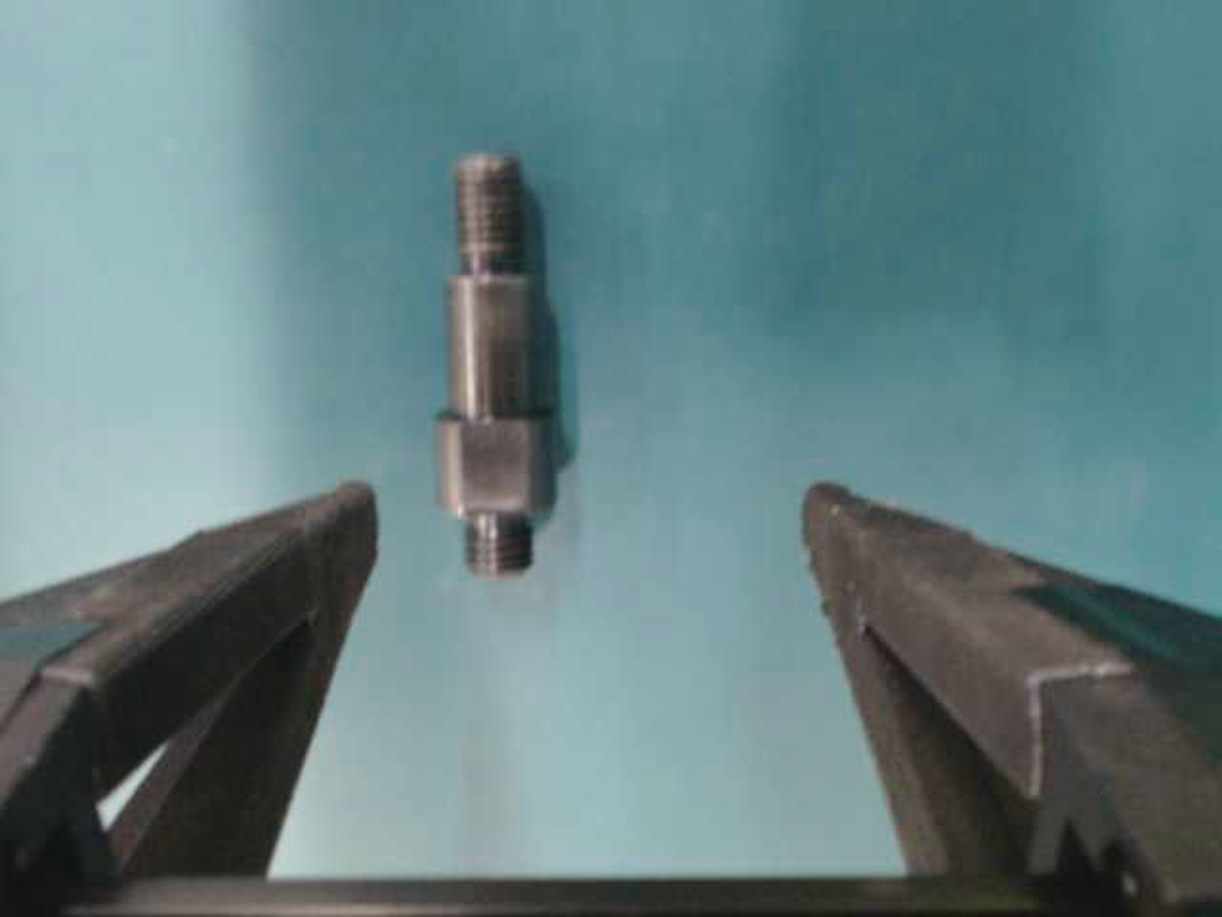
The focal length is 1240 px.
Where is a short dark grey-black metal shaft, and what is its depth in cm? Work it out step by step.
Pixel: (493, 430)
Endpoints: (496, 155), (496, 575)
Span in pixels = 575 − 155 = 420 px
Actual span ≈ 7.2 cm
Distance from the camera = focal length × actual span ÷ span in pixels = 1240 × 7.2 ÷ 420 = 21.3 cm
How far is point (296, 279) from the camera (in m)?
0.209
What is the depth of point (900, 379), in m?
0.227
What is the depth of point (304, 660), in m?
0.136
